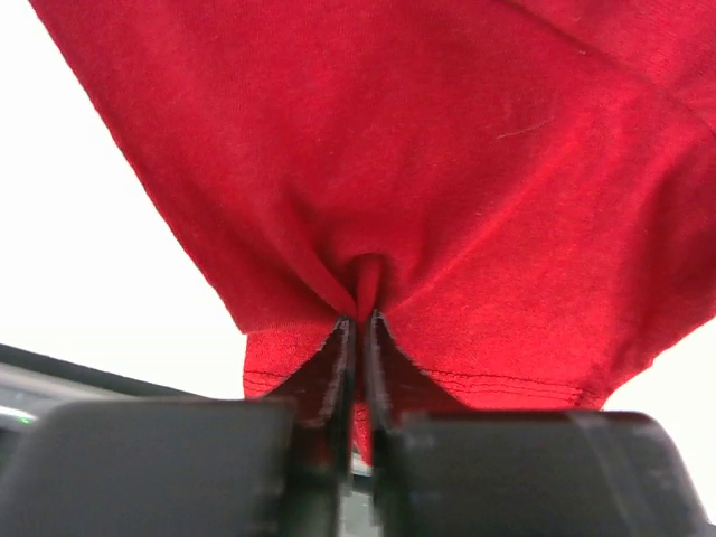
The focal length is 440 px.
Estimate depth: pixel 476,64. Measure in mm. Estimated at 110 millimeters.
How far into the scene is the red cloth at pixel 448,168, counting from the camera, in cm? I'd estimate 12 centimeters.
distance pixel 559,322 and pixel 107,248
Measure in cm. Around 15 centimeters.
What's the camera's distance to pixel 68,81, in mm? 108 millimeters, roughly.
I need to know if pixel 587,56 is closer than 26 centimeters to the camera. yes
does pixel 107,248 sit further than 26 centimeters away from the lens no
